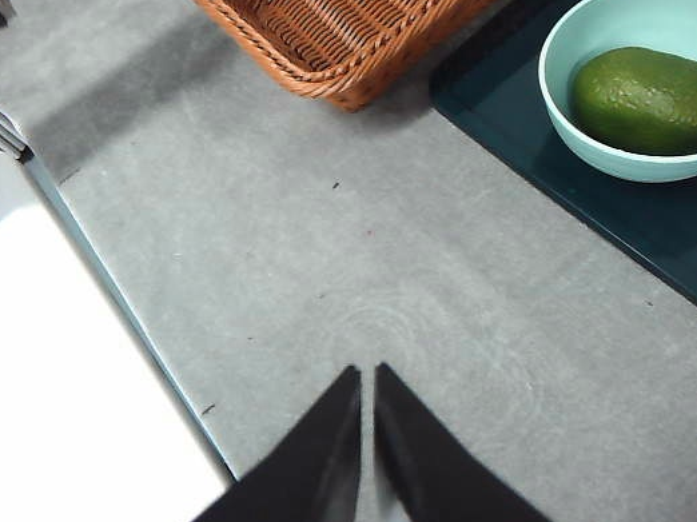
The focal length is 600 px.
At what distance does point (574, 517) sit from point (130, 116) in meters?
0.402

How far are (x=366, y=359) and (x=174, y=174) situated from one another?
202 millimetres

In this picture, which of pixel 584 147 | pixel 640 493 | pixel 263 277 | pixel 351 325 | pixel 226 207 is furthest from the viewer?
pixel 226 207

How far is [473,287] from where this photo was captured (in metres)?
0.341

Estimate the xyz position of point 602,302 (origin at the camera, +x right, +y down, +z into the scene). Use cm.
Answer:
(13.5, 2.2, 31.9)

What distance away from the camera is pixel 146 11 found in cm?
51.5

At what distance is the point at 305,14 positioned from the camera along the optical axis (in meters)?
0.453

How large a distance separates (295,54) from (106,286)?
0.693ft

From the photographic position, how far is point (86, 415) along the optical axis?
0.370m

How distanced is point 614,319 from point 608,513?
94 mm

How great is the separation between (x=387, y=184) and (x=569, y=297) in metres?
0.130

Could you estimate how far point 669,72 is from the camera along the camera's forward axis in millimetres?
304

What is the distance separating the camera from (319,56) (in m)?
0.432

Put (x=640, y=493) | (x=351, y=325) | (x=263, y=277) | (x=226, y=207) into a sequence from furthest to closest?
(x=226, y=207) → (x=263, y=277) → (x=351, y=325) → (x=640, y=493)

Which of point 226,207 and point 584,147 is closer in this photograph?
point 584,147

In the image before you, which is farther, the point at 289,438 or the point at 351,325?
the point at 351,325

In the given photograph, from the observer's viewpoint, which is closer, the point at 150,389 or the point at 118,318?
the point at 150,389

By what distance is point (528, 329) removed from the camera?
0.324 m

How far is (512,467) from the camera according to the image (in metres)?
0.299

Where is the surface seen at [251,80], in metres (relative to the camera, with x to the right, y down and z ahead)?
(-0.073, -0.136, 0.451)

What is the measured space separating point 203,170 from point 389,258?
0.156 meters

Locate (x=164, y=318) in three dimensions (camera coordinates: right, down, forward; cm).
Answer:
(-11.6, 3.6, 38.5)

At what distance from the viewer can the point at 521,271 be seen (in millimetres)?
338
